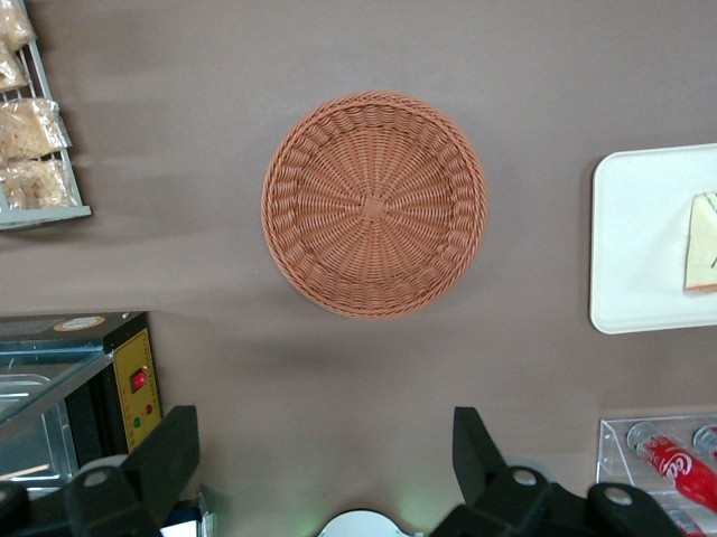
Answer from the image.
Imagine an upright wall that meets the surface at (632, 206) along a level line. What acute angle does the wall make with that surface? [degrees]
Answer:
Roughly 90 deg
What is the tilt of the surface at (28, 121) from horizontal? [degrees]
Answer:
Roughly 8 deg
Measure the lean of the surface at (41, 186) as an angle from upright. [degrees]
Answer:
Roughly 78 deg
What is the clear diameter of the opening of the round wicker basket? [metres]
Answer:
Roughly 0.275 m
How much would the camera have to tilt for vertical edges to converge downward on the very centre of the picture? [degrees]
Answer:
Roughly 11 deg
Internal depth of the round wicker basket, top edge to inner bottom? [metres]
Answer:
Roughly 0.045 m
